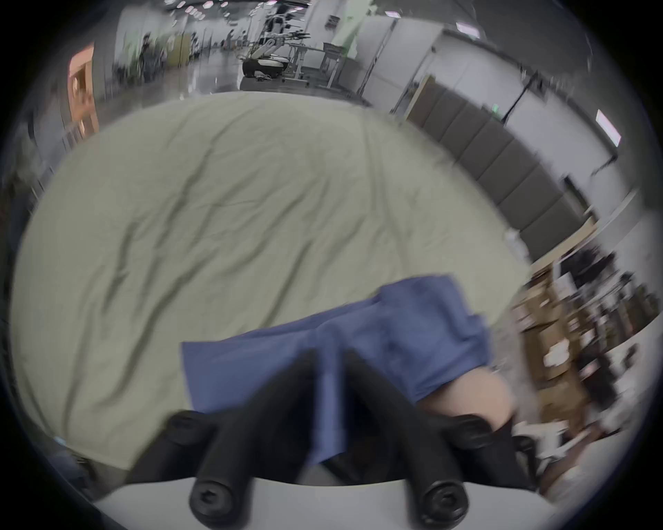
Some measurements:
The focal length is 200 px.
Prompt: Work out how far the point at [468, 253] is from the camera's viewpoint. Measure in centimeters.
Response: approx. 41.5 cm

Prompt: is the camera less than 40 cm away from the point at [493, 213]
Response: no

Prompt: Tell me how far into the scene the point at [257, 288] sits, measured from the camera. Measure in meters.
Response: approx. 0.235 m

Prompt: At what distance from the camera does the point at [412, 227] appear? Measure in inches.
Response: approx. 15.2 in

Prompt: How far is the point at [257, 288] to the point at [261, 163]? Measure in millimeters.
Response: approx. 274 mm

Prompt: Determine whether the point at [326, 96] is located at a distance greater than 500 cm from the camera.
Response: no

